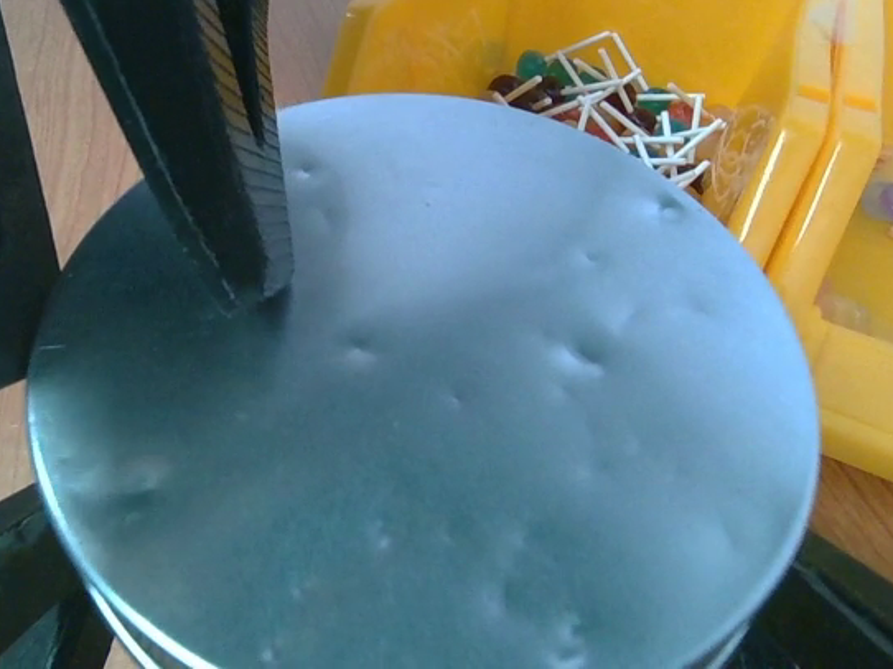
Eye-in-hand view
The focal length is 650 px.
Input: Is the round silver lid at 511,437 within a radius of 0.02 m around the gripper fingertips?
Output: no
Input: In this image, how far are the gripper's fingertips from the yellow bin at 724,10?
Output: 0.238 m from the fingertips.
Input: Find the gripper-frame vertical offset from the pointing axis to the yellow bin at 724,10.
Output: The gripper should go 0.056 m up.
